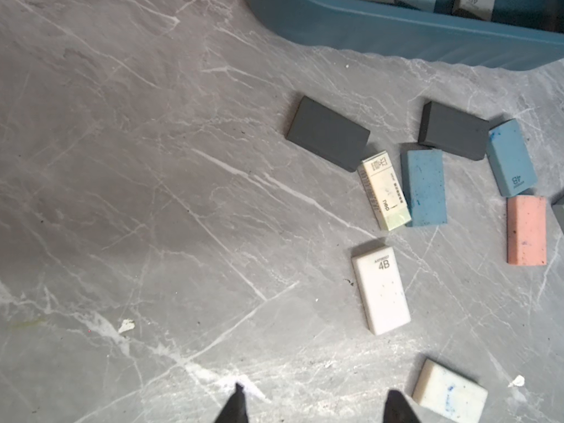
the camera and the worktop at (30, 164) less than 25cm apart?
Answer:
Yes
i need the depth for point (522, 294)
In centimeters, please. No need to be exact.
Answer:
24
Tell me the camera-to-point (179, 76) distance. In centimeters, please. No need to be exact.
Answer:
21
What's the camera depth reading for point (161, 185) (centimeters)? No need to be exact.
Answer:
20
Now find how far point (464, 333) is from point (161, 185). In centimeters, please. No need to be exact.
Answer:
20
